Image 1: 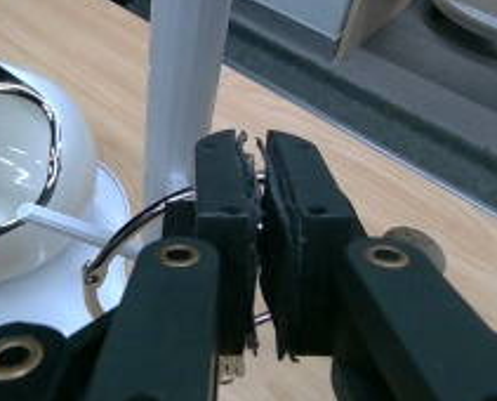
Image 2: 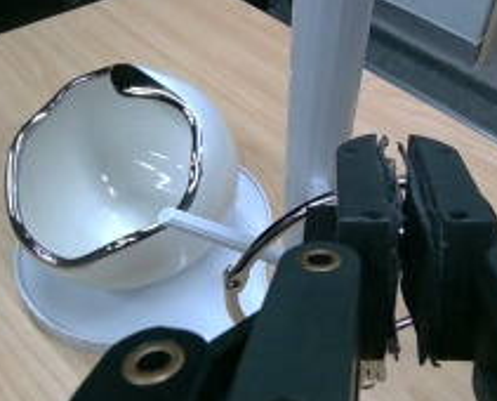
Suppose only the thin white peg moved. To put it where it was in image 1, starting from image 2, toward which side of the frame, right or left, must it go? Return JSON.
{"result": "left"}
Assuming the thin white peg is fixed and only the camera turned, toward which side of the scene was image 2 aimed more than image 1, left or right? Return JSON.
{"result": "left"}
